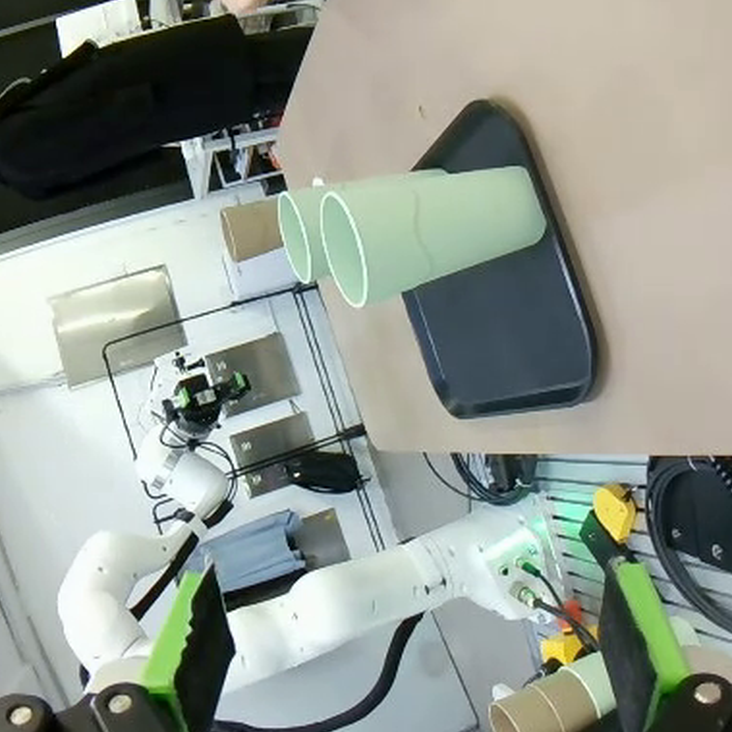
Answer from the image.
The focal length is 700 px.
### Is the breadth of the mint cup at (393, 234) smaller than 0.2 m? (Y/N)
Y

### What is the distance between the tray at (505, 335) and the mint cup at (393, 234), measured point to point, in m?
Looks like 0.215 m.

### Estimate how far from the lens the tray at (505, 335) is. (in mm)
Estimated at 650 mm.

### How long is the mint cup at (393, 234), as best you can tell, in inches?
About 6.6 in.

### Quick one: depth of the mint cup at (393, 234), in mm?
About 470 mm.

